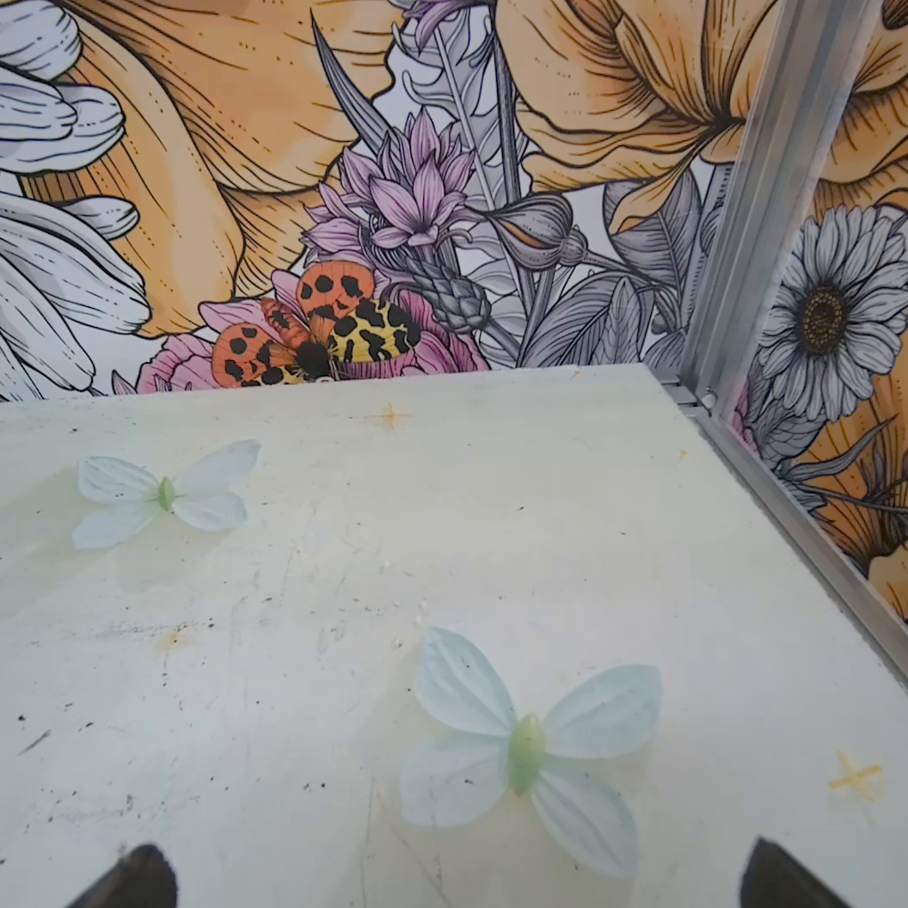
how far in front of the tool tip is the printed butterfly @ (122, 485), along the approach
25.4 centimeters.

What left-right shift would put the TCP in line with the printed butterfly @ (122, 485)?
Left: 19.0 centimeters.

